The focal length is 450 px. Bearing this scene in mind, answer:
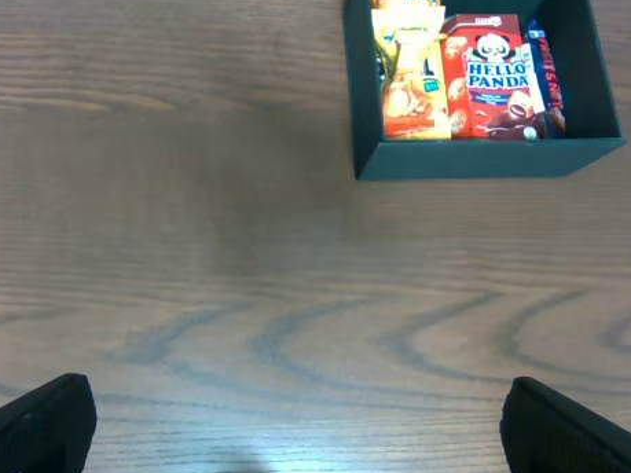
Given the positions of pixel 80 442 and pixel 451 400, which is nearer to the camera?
pixel 80 442

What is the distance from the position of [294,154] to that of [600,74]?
26.1 centimetres

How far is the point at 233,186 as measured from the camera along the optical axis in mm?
394

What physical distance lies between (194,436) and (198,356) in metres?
0.061

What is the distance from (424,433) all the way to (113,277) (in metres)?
0.285

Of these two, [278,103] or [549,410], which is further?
[278,103]

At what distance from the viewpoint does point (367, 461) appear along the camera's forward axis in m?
0.352

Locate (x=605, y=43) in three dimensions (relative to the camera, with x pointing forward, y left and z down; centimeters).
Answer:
(47.6, -30.1, -20.1)

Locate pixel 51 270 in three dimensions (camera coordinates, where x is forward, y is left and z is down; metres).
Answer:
(0.359, 0.220, 0.028)

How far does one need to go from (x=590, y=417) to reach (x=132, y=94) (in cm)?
42.4

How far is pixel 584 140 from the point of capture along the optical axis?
0.354 metres

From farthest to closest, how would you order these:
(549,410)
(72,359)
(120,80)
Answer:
1. (120,80)
2. (72,359)
3. (549,410)

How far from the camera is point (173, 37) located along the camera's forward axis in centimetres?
42.3

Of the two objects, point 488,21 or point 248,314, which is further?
point 488,21

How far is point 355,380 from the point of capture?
0.366 m

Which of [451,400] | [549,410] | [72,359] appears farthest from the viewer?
[451,400]

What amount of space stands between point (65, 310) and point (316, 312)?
0.206 meters

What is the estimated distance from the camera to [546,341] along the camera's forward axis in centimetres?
39.2

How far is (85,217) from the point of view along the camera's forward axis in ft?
1.221

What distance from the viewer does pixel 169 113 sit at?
0.404 metres

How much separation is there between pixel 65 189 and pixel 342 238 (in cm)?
24.5

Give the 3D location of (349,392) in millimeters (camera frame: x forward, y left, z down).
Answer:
(363, -27, 127)

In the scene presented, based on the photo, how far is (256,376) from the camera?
35.8cm
